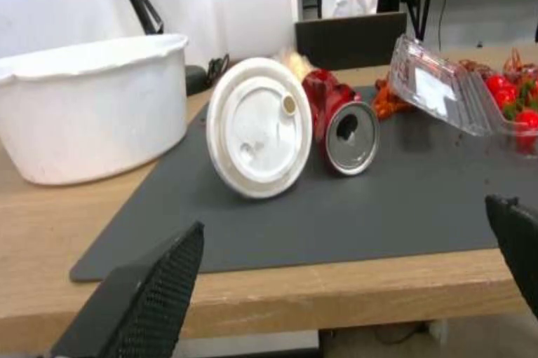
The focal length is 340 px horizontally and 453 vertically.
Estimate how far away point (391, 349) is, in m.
1.17
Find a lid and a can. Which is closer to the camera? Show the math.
Lid: pixel (259, 118), depth ~ 27.8 cm
Can: pixel (346, 125), depth ~ 31.5 cm
Comparison: 27.8 < 31.5
Closer to the camera: lid
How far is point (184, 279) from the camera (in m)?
0.10
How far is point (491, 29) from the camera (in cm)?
270.0
